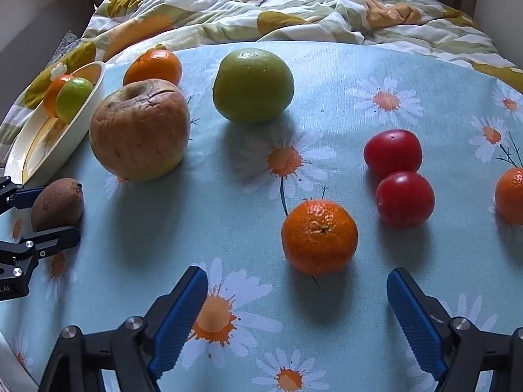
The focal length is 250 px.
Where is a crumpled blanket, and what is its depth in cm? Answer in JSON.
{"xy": [287, 9], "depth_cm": 66.4}
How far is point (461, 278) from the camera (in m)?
0.118
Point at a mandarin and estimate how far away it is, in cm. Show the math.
Pixel: (320, 238)
Endpoints: (311, 199), (328, 274)
Size in pixels = √((328 − 311)² + (274 − 199)²) = 77 px
Physical size ≈ 3.5 cm
Depth = focal length × physical size ÷ size in pixels = 250 × 3.5 ÷ 77 = 11.4 cm
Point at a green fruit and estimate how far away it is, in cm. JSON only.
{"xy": [254, 85], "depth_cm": 14.0}
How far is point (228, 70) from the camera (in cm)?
13.9
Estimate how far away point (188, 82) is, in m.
0.210
